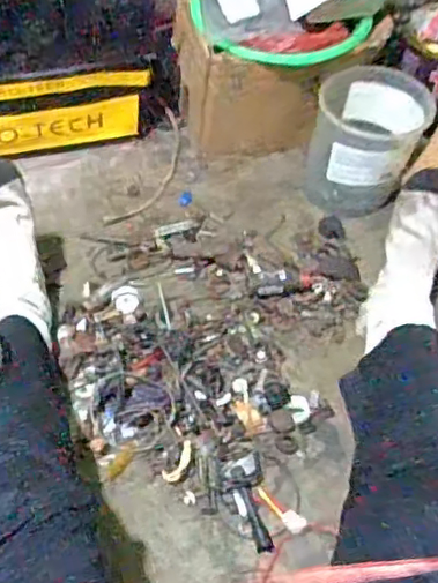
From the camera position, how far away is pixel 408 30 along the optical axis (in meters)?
1.275

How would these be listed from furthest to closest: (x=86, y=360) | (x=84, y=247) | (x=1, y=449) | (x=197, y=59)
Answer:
(x=197, y=59)
(x=84, y=247)
(x=86, y=360)
(x=1, y=449)

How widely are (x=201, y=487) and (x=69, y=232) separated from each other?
49.9cm

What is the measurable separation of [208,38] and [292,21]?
130 millimetres

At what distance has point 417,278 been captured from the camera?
3.192 ft

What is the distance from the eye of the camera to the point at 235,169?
4.067 feet

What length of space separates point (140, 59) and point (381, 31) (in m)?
0.384

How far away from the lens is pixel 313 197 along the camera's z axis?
119.4 cm

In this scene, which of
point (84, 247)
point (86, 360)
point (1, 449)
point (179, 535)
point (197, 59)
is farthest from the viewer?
point (197, 59)

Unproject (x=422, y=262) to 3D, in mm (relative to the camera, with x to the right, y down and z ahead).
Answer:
(266, -32, 976)

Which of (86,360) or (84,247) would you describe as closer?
(86,360)

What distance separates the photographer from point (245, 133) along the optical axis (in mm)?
1251

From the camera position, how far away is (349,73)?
116.3 cm

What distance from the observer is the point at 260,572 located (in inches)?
30.76

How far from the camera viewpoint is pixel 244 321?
100.1 centimetres

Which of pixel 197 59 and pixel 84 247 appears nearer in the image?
pixel 84 247

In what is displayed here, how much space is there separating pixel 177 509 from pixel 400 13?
927 mm

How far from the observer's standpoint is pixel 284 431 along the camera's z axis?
2.970 ft

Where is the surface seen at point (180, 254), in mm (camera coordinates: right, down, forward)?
(-65, -55, 1084)

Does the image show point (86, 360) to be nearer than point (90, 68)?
Yes

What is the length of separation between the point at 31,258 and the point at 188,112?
1.550 ft

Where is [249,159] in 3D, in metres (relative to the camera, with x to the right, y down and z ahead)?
(0.044, -0.227, 1.258)

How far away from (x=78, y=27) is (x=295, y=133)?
404 mm
